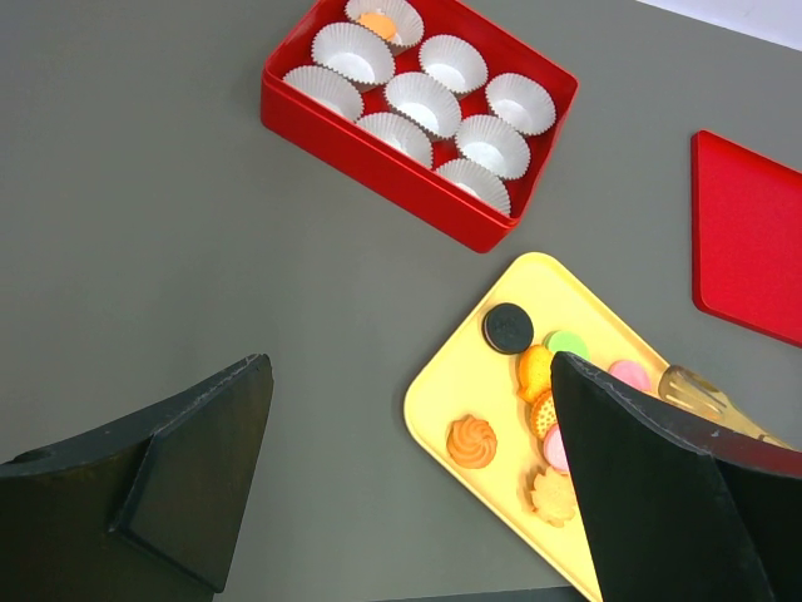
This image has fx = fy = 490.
1. A person faces the camera. To push the paper cup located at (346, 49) toward the orange cookie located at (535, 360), which way should they slide it, their right or left?
left
2. When the orange cookie is dragged toward the photo's centre, which side of it trails, left or right?
right
3. In which direction, leftward or rightward from the camera, would a sideways sweep of the orange swirl bring it into contact with the paper cup?
leftward
